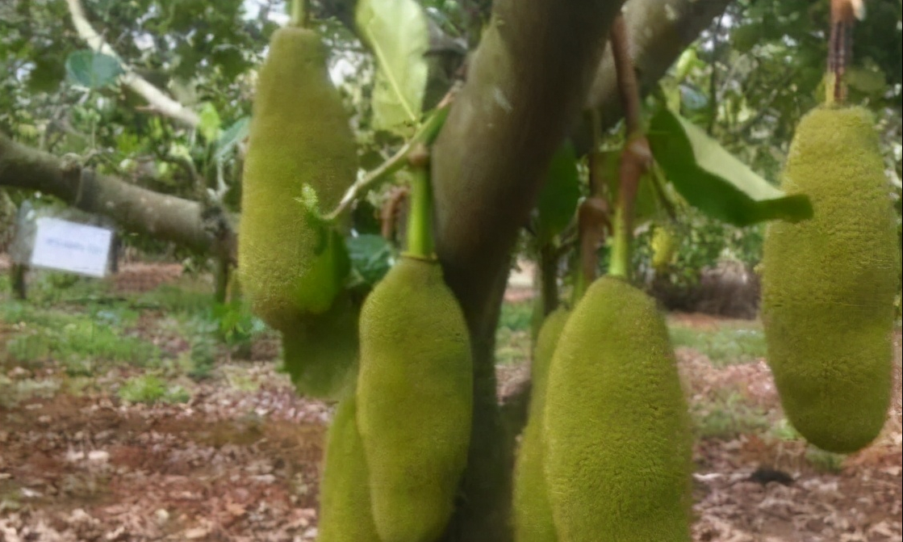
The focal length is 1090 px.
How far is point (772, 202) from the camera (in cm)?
90.4
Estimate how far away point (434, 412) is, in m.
0.980
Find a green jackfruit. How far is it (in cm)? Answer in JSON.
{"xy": [282, 178], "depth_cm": 104.6}
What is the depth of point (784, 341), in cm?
99.8
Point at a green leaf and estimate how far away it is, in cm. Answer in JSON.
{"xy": [718, 176], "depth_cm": 89.7}
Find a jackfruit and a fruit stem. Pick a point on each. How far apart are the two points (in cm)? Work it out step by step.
Jackfruit: at (833, 284), depth ≈ 97.9 cm
Fruit stem: at (630, 151), depth ≈ 93.0 cm
Gap in the image plane ≈ 22.2 cm
Depth gap = 97.9 - 93.0 = 4.9 cm
Straight-line distance = √(gap in the image plane² + depth gap²) = √(22.2² + 4.9²) = 22.7 cm
